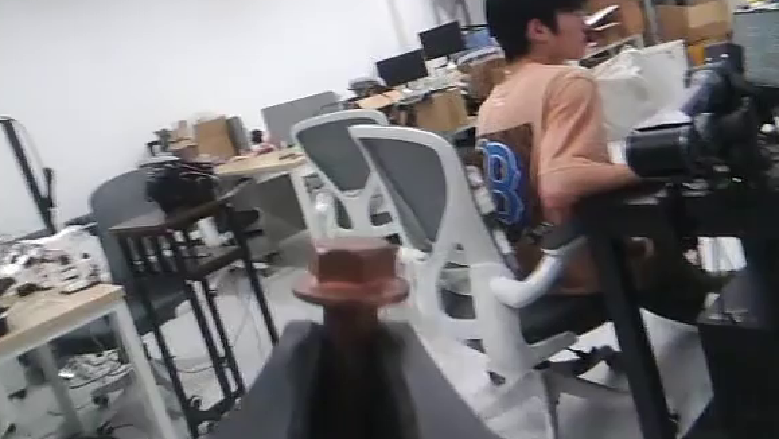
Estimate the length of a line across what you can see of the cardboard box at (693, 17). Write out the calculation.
Actual span ≈ 32.4 cm
Edge pixels: (692, 5), (697, 41)
Apparent span = √((697 - 692)² + (41 - 5)²) = 36 px
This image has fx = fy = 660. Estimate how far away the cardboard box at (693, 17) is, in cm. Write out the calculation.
Distance = focal length · actual span / apparent span = 660 · 32.4 / 36 = 594.0 cm
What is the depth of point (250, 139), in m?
5.32
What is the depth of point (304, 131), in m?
2.97
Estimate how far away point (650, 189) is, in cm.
134.0
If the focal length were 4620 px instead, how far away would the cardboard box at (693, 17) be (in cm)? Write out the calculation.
Distance = focal length · actual span / apparent span = 4620 · 32.4 / 36 = 4158.0 cm
